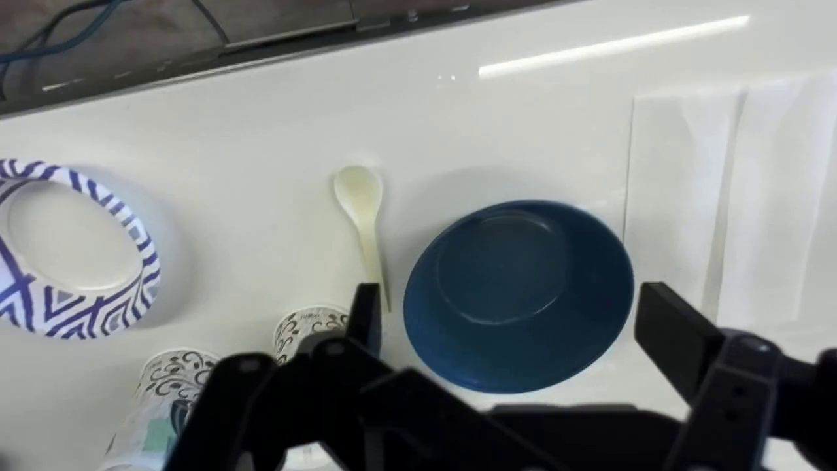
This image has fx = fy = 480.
To reach the paper cup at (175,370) from the image centre, should the gripper move away from or towards the image's left edge?
Towards.

Hit the paper cup from its right side, as seen in the image: would it move toward the picture's middle?
No.

